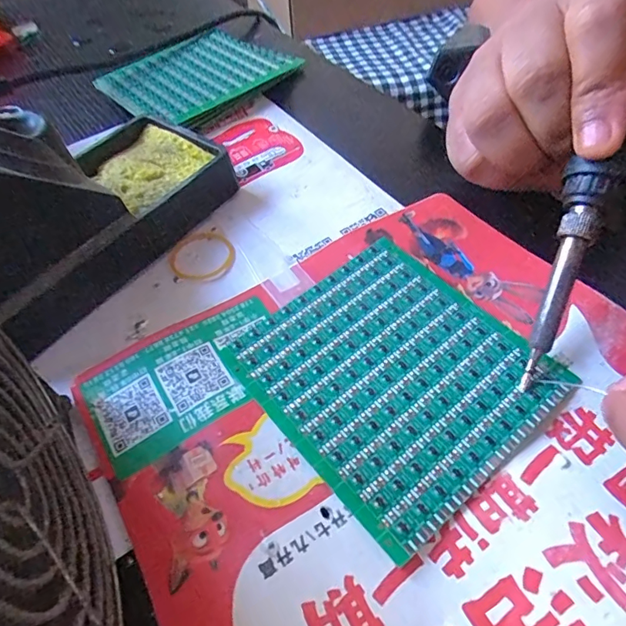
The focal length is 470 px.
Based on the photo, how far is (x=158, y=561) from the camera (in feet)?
0.488

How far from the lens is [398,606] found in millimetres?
137

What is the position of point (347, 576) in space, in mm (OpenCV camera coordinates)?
(10, 79, 142)

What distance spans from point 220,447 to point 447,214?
0.156 m

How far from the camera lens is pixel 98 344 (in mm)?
203

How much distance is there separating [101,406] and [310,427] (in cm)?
8.2

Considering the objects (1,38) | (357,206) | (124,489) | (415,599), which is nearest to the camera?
(415,599)

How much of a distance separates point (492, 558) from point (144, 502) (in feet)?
0.373

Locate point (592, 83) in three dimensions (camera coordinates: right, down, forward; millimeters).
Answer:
(95, -78, 162)

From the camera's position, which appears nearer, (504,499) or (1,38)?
(504,499)

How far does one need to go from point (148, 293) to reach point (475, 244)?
157 millimetres

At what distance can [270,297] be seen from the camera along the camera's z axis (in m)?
0.210

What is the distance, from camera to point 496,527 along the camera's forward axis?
0.485 feet

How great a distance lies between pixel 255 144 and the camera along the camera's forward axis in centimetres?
28.5

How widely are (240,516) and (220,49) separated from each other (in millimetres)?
315

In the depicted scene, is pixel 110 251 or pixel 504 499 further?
pixel 110 251

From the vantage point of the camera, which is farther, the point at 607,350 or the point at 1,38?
the point at 1,38

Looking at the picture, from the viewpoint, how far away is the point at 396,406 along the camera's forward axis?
0.568 ft

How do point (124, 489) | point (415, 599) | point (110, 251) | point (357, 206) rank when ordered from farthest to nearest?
point (357, 206) → point (110, 251) → point (124, 489) → point (415, 599)

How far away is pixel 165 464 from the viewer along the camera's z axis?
0.167 m

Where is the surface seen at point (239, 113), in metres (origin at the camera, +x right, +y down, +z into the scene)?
(-0.048, -0.130, 0.304)

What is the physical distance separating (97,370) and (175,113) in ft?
0.566

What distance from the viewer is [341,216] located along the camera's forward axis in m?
0.243
